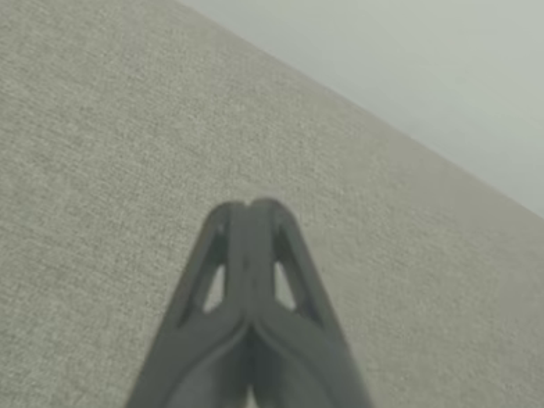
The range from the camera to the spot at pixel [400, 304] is 0.331 m.
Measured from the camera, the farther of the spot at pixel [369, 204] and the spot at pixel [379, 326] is the spot at pixel [369, 204].
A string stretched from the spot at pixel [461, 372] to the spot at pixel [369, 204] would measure 0.105 m.
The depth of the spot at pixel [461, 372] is 0.322 m.
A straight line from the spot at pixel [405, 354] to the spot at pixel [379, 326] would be 0.017 m long.
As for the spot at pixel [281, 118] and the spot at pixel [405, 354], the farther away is the spot at pixel [281, 118].
